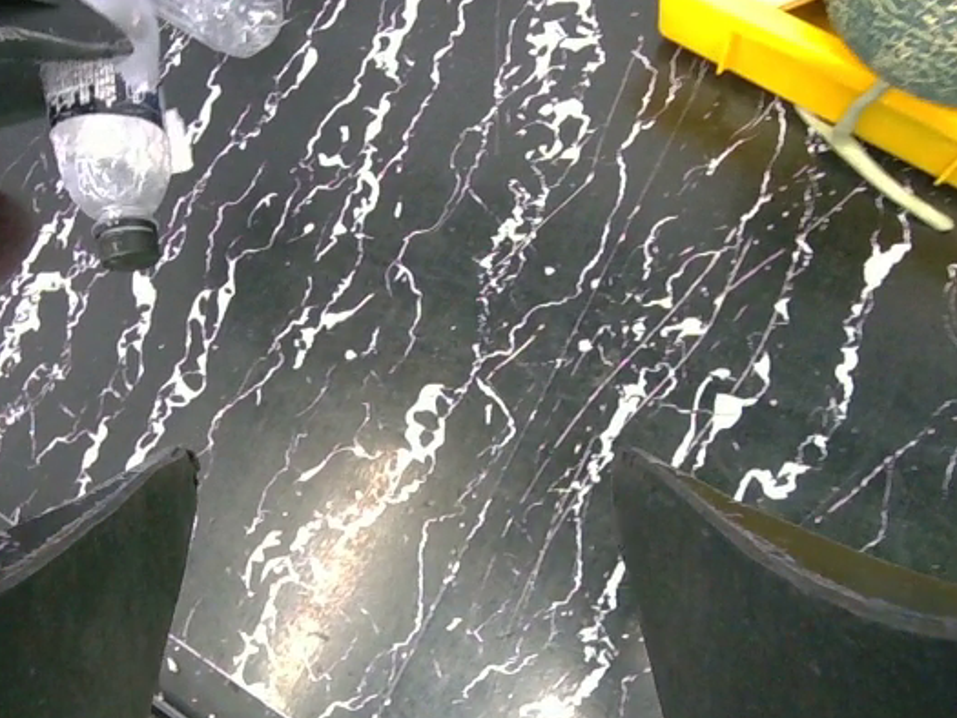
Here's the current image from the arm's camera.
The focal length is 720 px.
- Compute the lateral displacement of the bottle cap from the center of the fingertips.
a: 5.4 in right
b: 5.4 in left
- b
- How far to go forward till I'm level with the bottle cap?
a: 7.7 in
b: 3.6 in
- a
